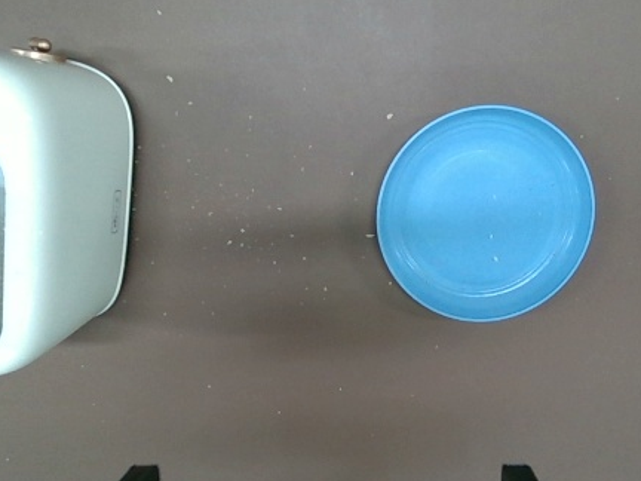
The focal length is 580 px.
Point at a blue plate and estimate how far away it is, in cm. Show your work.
Position in the image: (487, 213)
Edges: (376, 213), (595, 213)
Size in the image = 595 − 376 = 219 px
Physical size ≈ 20.1 cm
Depth = focal length × physical size / size in the image = 580 × 20.1 / 219 = 53.2 cm
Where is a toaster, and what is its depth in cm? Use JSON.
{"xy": [54, 192], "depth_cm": 38.5}
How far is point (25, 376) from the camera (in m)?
0.574
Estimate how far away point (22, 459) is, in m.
0.597
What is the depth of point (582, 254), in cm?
52.9
